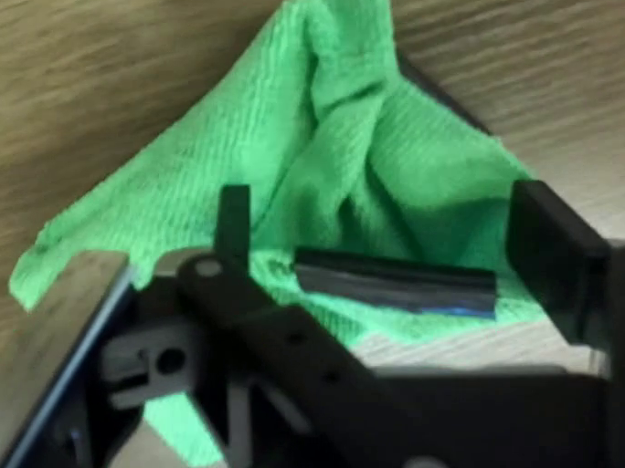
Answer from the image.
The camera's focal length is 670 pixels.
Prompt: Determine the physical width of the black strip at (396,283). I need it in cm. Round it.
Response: approx. 1 centimeter

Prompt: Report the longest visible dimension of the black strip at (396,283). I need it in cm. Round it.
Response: approx. 5 centimeters

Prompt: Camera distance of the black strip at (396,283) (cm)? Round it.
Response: approx. 15 centimeters

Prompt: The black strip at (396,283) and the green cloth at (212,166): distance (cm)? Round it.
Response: approx. 5 centimeters

